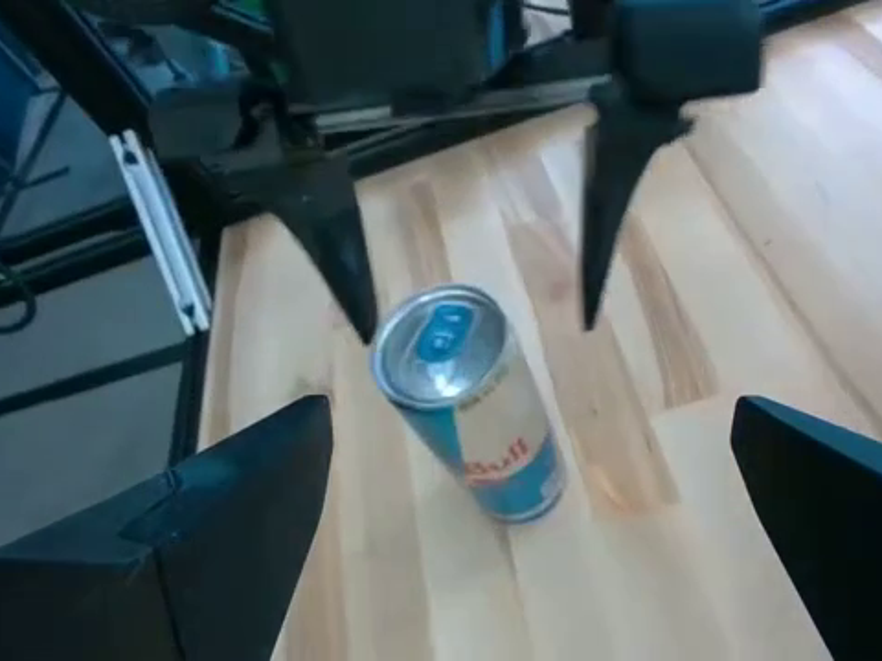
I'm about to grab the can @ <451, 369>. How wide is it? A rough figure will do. around 0.05 m
